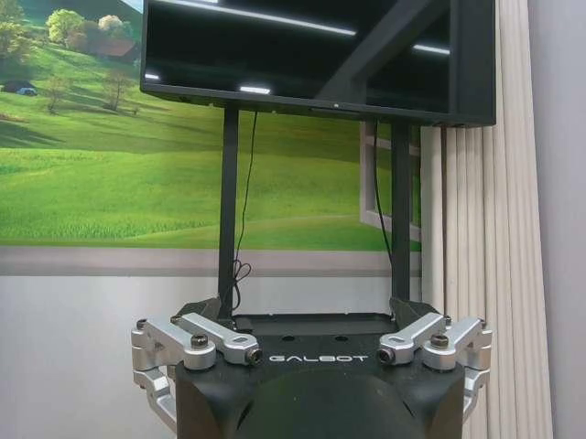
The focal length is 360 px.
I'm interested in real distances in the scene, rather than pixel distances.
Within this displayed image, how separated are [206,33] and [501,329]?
1157mm

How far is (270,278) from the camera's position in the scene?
3.634 ft

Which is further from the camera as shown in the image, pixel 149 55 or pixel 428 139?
pixel 428 139

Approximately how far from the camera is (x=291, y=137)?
3.745 ft

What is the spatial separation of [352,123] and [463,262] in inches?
21.83

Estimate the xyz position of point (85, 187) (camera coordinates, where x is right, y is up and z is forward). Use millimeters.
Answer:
(-594, 106, 1039)

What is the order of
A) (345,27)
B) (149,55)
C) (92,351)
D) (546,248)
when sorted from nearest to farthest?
(149,55) → (345,27) → (92,351) → (546,248)

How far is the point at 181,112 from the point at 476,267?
1.008 metres

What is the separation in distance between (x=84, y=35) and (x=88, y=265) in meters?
0.690

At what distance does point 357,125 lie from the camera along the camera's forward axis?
1.175 m

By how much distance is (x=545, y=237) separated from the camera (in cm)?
112.0

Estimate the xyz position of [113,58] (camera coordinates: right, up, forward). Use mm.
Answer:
(-529, 501, 1072)

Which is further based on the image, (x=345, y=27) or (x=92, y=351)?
(x=92, y=351)

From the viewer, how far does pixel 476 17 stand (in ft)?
3.301

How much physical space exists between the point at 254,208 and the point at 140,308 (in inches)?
17.53

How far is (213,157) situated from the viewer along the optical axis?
1.101 m

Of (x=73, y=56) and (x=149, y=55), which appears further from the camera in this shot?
(x=73, y=56)

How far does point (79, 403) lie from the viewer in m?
1.007

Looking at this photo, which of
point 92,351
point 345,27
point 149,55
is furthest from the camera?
point 92,351

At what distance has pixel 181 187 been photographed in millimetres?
1082

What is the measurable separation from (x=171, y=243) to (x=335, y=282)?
51.9 cm

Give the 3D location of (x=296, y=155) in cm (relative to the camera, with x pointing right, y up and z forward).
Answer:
(2.3, 21.8, 114.1)

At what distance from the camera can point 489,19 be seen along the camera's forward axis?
1.012m
